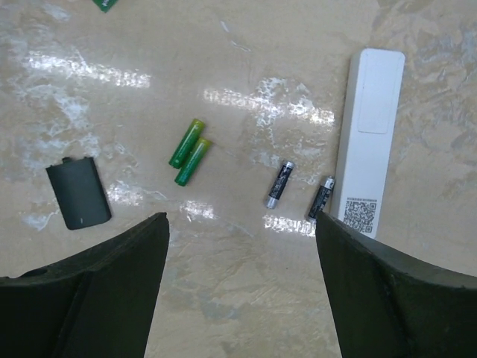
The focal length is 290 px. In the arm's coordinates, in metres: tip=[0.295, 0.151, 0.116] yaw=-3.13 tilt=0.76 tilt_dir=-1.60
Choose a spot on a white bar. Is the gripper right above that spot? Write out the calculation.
White bar: pixel (370, 142)
Going straight down, the gripper lands at: (239, 191)
Error right in the picture ≈ 0.102 m
Error up in the picture ≈ 0.040 m
Picture right, in the arm's axes = (cos(yaw), sin(yaw)) = (cos(-3.13), sin(-3.13)) = (-1.000, -0.012)
Picture up, in the arm's axes = (-sin(yaw), cos(yaw)) = (0.012, -1.000)
Move = error right × picture right + error up × picture up = 0.102 × (-1.000, -0.012) + 0.040 × (0.012, -1.000) = (-0.102, -0.041) m
Target = tip + move = (0.295, 0.151) + (-0.102, -0.041) = (0.193, 0.110) m
Distance to move = √((-0.102)² + (-0.041)²) = 0.110 m
Lined up (within 0.02 m)? 0.110 ≥ 0.02, so no
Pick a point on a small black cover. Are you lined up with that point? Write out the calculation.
Small black cover: pixel (78, 192)
Going straight down, the gripper lands at: (239, 191)
Error right in the picture ≈ -0.132 m
Error up in the picture ≈ 0.001 m
Picture right, in the arm's axes = (cos(yaw), sin(yaw)) = (cos(-3.13), sin(-3.13)) = (-1.000, -0.012)
Picture up, in the arm's axes = (-sin(yaw), cos(yaw)) = (0.012, -1.000)
Move = error right × picture right + error up × picture up = -0.132 × (-1.000, -0.012) + 0.001 × (0.012, -1.000) = (0.132, 0.001) m
Target = tip + move = (0.295, 0.151) + (0.132, 0.001) = (0.427, 0.152) m
Distance to move = √(0.132² + 0.001²) = 0.132 m
Lined up (within 0.02 m)? 0.132 ≥ 0.02, so no
